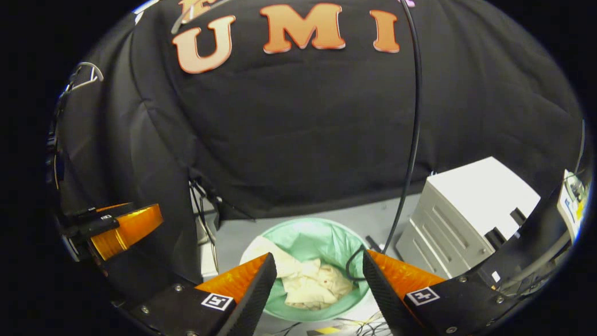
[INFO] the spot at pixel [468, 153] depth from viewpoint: 39.7 inches
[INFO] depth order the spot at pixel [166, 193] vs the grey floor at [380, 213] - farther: the grey floor at [380, 213]
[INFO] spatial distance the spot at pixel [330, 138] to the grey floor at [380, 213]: 25.6 inches
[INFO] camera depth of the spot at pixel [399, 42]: 26.6 inches
